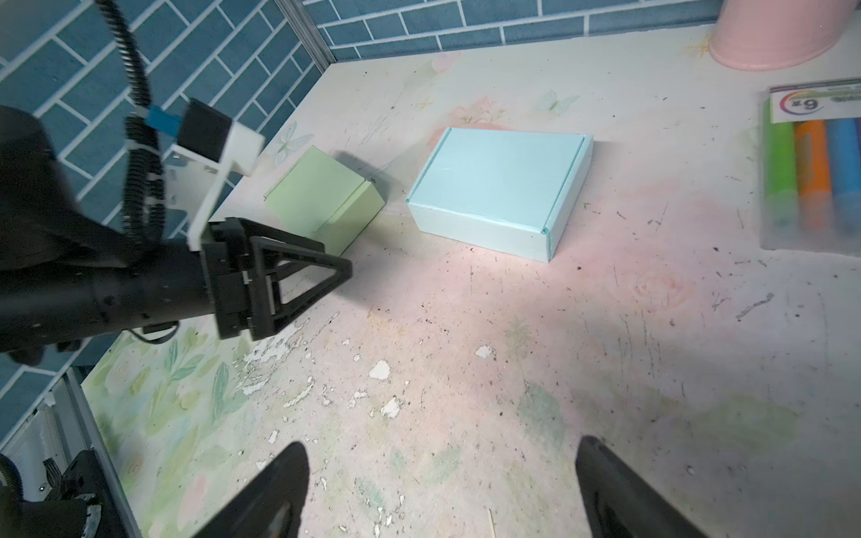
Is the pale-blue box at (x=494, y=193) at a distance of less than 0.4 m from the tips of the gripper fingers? Yep
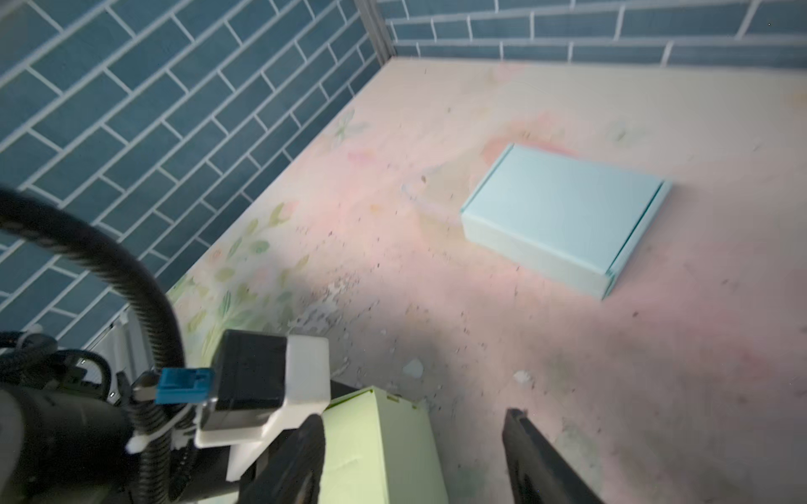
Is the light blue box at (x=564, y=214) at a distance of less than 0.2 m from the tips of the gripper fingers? Nope
